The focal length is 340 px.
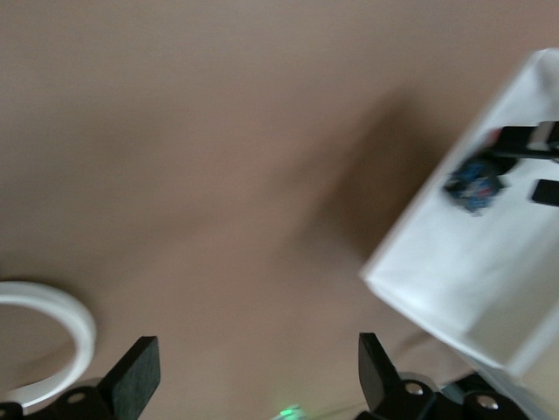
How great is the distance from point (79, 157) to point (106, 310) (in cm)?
18.7

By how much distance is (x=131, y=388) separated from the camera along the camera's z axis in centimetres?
12.3

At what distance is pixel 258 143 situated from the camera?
38.3 cm

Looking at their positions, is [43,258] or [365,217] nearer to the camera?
[43,258]

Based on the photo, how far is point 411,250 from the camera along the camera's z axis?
1.122ft

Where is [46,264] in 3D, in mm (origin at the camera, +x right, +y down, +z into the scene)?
(-250, 54, 356)

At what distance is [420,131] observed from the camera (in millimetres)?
456

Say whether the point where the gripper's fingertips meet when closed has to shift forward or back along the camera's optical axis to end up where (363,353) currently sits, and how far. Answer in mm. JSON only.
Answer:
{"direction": "back", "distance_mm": 27}

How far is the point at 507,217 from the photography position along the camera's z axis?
373mm

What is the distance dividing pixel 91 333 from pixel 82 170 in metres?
0.201

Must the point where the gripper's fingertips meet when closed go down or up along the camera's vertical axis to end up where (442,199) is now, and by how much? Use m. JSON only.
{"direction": "up", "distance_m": 0.077}

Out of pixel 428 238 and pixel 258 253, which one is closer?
pixel 428 238

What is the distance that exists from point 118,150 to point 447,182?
320mm

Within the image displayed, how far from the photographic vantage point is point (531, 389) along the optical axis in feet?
1.145

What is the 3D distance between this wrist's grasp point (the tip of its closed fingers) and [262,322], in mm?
350

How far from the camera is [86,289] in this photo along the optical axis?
0.383m

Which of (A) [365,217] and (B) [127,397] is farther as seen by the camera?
(A) [365,217]

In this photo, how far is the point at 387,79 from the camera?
1.335 ft

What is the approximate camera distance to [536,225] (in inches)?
15.51

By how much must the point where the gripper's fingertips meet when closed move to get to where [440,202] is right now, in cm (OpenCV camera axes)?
(16.5, -7.3, 16.4)

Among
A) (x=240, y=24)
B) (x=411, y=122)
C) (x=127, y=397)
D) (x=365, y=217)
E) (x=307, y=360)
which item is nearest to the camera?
(x=127, y=397)

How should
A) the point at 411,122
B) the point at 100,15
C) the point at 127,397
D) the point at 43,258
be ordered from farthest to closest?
the point at 411,122 → the point at 43,258 → the point at 100,15 → the point at 127,397

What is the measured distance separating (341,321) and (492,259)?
0.257 metres

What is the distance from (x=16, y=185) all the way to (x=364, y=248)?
1.410 ft

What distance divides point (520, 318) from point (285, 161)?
13.10 inches

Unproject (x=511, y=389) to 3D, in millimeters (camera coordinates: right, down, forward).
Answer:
(246, 188, 360)

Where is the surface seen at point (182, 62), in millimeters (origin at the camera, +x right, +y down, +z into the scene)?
(-95, -145, 323)
